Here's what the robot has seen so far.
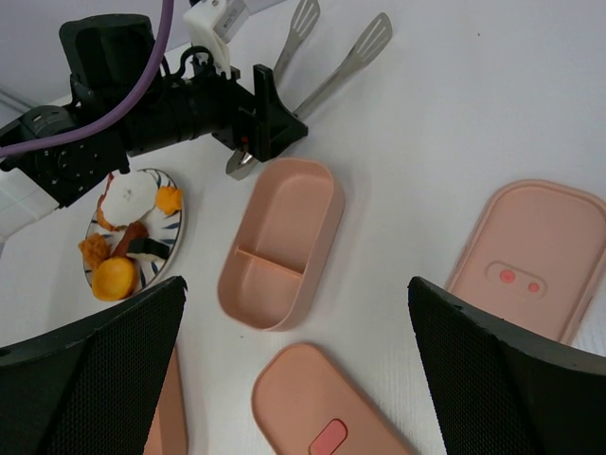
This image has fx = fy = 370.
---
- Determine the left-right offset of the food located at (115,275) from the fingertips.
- Left 25.1 centimeters.
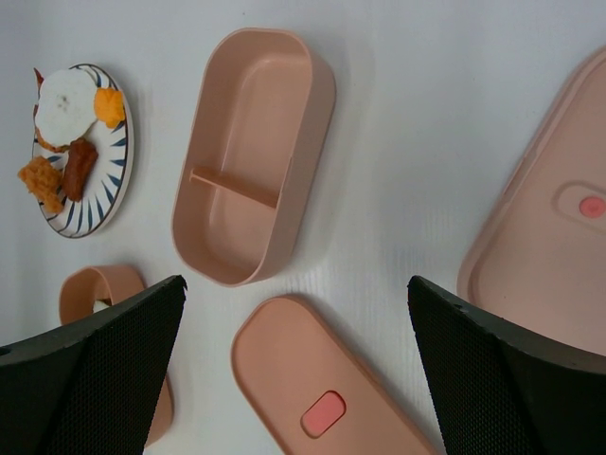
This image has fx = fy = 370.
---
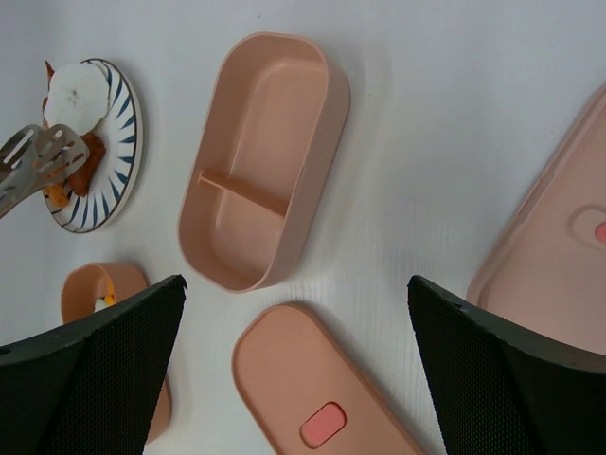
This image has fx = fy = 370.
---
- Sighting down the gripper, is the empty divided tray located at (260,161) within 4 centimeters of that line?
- No.
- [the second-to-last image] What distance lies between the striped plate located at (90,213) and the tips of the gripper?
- About 37.5 centimeters.
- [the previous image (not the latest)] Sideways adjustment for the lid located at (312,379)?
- Right 1.1 centimeters.
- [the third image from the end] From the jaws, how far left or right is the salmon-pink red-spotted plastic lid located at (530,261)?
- Right 20.0 centimeters.
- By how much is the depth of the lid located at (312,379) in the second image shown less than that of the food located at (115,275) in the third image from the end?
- 22.1 centimeters.
